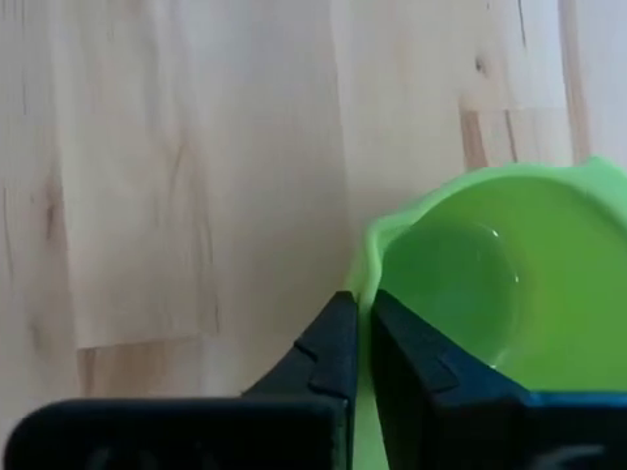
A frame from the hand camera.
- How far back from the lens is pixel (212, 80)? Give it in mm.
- About 140 millimeters.
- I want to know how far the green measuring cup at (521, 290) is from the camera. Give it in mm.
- About 143 millimeters.
